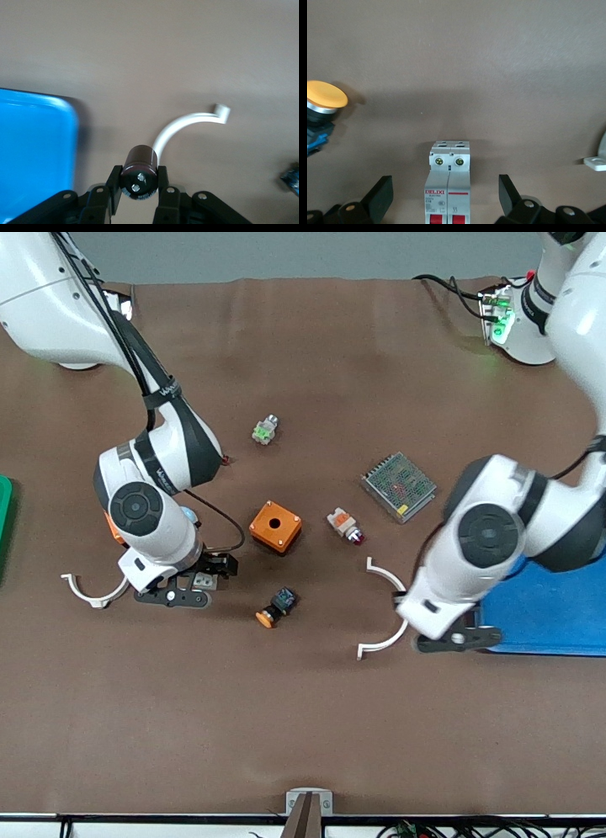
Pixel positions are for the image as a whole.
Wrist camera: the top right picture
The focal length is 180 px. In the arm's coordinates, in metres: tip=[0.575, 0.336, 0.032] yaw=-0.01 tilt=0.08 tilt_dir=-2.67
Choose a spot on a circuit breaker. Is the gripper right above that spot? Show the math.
Circuit breaker: pixel (449, 184)
Spot straight below the gripper: (445, 178)
Gap right in the picture: about 0.006 m
Gap up in the picture: about 0.006 m, ignoring height (the point only appears below the landing spot because of the viewpoint)
Picture right, in the arm's axes = (cos(yaw), sin(yaw)) = (cos(-0.01), sin(-0.01)) = (1.000, -0.010)
Picture up, in the arm's axes = (-sin(yaw), cos(yaw)) = (0.010, 1.000)
Move = gap right * picture right + gap up * picture up = 0.006 * (1.000, -0.010) + 0.006 * (0.010, 1.000) = (0.006, 0.006) m
New position = tip + move = (0.575, 0.336) + (0.006, 0.006) = (0.581, 0.342) m
Distance to move = sqrt(0.006^2 + 0.006^2) = 0.008 m
Lined up (within 0.02 m)? 0.008 < 0.02, so yes
